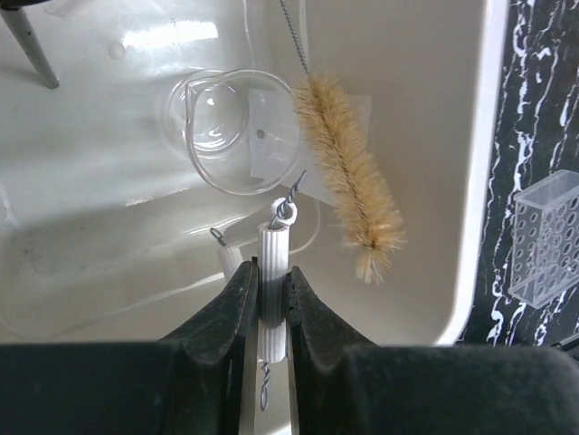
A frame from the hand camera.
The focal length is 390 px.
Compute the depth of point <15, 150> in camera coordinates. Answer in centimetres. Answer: 19.6 centimetres
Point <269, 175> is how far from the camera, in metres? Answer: 0.257 metres
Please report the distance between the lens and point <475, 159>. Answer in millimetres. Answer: 140 millimetres
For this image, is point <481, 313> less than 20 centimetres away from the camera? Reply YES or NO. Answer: NO
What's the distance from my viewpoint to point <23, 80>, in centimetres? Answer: 18.7 centimetres
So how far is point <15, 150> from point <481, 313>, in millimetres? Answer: 472 millimetres
